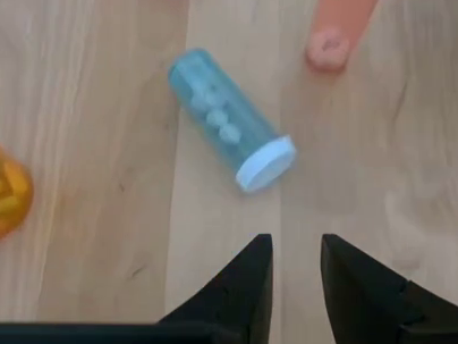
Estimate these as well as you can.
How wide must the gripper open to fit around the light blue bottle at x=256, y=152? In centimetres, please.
Around 2.3 centimetres.

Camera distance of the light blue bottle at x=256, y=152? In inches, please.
Around 5.5 inches.

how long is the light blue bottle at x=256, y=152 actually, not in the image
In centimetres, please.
Around 6.5 centimetres.

